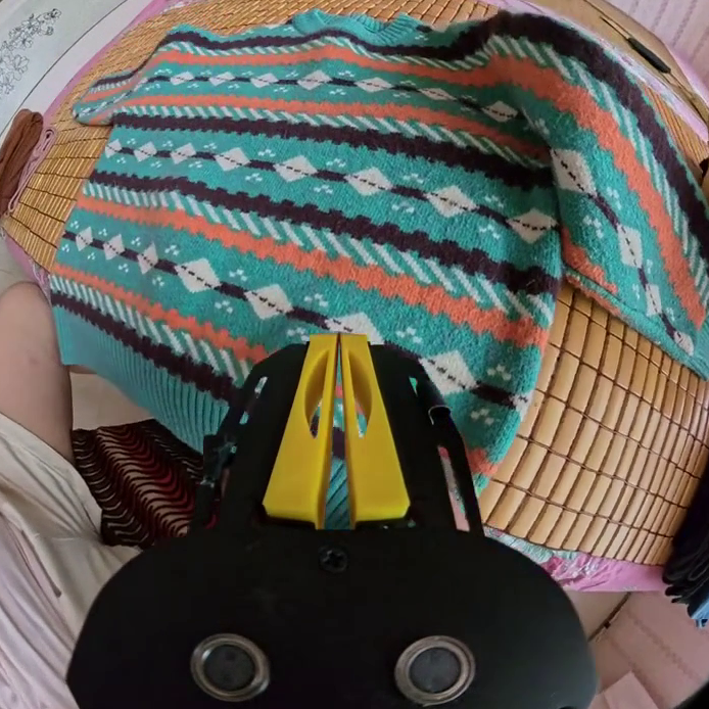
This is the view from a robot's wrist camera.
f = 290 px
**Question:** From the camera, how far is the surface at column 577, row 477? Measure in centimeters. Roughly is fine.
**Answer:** 21

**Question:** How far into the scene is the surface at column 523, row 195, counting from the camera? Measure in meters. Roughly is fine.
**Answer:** 0.20

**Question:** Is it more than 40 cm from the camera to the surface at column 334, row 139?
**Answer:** no

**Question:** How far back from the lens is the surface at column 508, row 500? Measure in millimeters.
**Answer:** 217

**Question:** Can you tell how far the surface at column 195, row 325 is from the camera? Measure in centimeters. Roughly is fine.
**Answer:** 23

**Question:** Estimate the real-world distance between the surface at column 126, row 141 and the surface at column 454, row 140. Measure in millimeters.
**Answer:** 440

